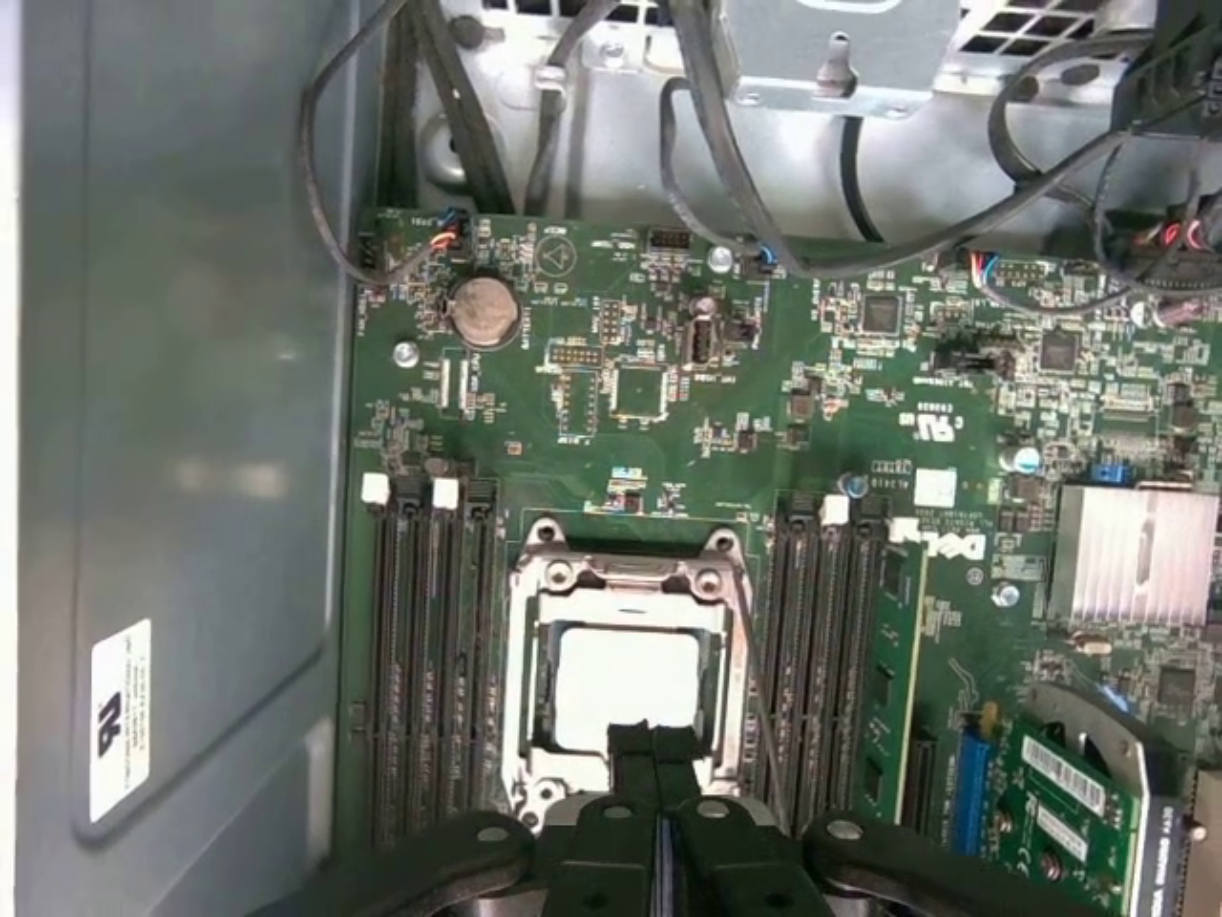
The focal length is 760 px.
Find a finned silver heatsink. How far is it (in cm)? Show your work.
Location: (1137, 554)
Opposite edges: (1137, 621), (1143, 489)
Span in pixels = √((1143 − 1137)² + (621 − 489)²) = 132 px
Physical span ≈ 4.2 cm
Depth = focal length × physical span / span in pixels = 760 × 4.2 / 132 = 24.2 cm
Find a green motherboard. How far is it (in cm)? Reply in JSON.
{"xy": [631, 383], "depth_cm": 23.9}
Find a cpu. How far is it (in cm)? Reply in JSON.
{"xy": [621, 684], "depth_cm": 23.7}
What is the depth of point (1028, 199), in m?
0.221
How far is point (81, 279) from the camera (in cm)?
11.2
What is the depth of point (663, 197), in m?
0.249
